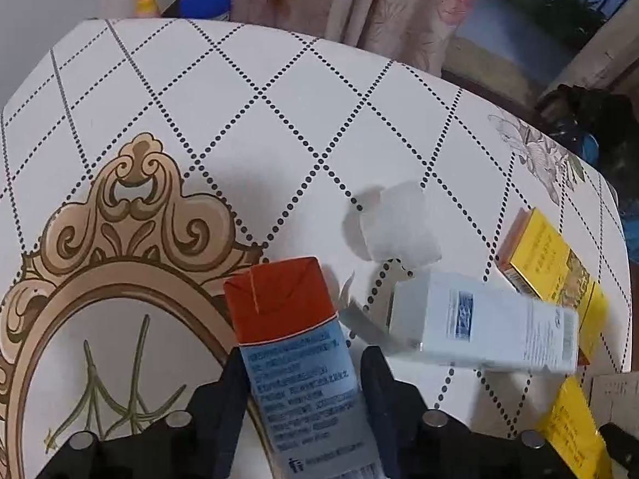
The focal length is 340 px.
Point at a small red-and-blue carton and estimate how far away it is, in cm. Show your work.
Position in the image: (302, 377)
Edge pixels: (255, 402), (354, 370)
Apparent span = √((354 − 255)² + (402 − 370)²) = 104 px
Actual span ≈ 3.3 cm
Depth = focal length × actual span / apparent span = 340 × 3.3 / 104 = 10.8 cm
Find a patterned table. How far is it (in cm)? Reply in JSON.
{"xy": [170, 114], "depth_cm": 16.9}
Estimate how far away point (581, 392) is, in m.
0.107
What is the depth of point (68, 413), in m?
0.119
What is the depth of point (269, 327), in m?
0.104
